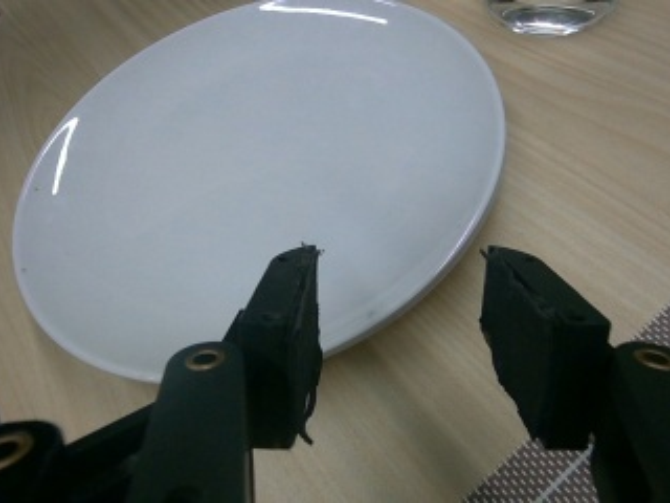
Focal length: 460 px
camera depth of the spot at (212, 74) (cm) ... 24.0
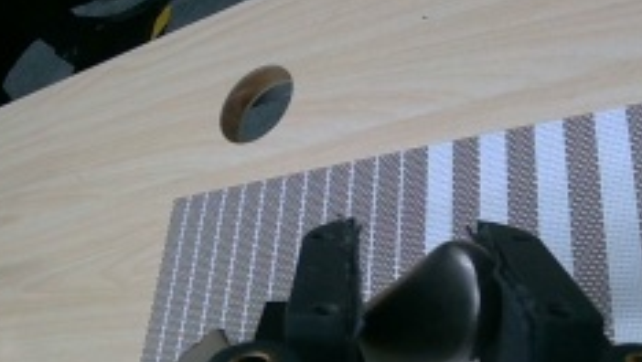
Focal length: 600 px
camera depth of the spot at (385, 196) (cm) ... 25.9
